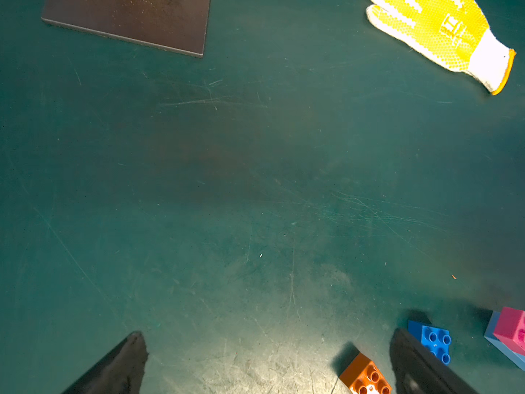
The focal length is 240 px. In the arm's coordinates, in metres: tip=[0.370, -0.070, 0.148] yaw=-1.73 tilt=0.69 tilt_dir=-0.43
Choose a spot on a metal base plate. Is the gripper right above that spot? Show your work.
Metal base plate: at (161, 20)
Spot straight below the gripper: (236, 275)
Gap right in the image ≈ -0.083 m
Gap up in the image ≈ 0.237 m
Image right, in the arm's axes = (cos(yaw), sin(yaw)) = (cos(-1.73), sin(-1.73)) = (-0.159, -0.987)
Image up, in the arm's axes = (-sin(yaw), cos(yaw)) = (0.987, -0.159)
Move = gap right × image right + gap up × image up = -0.083 × (-0.159, -0.987) + 0.237 × (0.987, -0.159) = (0.247, 0.044) m
Target = tip + move = (0.370, -0.070) + (0.247, 0.044) = (0.617, -0.026) m
Length of the move = √(0.247² + 0.044²) = 0.251 m
Lined up (within 0.02 m)? 0.251 ≥ 0.02, so no
